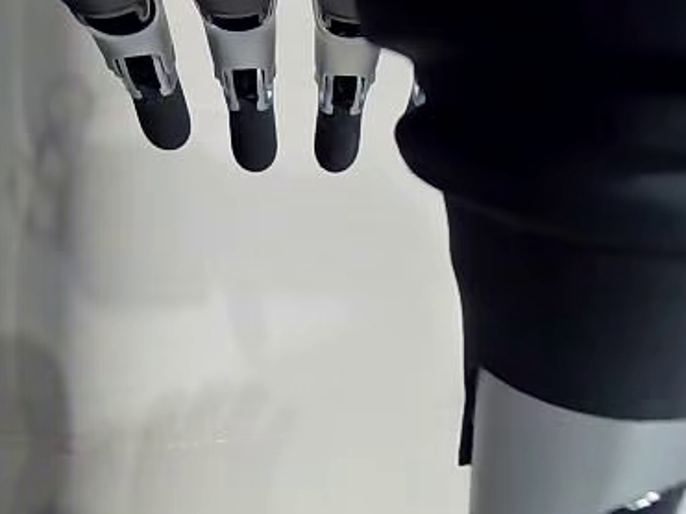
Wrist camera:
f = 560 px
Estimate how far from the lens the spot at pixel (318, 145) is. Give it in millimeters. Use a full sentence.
The spot at pixel (318, 145) is at a depth of 180 mm.
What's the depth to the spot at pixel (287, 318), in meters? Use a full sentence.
The distance from the camera to the spot at pixel (287, 318) is 0.291 m.
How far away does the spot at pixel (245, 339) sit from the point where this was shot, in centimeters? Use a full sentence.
The estimated depth of the spot at pixel (245, 339) from the camera is 29.1 cm.
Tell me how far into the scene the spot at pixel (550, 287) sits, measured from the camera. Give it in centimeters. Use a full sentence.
The spot at pixel (550, 287) has a depth from the camera of 6.0 cm.
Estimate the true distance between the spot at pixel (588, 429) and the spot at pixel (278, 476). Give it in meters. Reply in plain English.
Straight-line distance, the spot at pixel (588, 429) to the spot at pixel (278, 476): 0.237 m.
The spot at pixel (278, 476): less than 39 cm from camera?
Yes
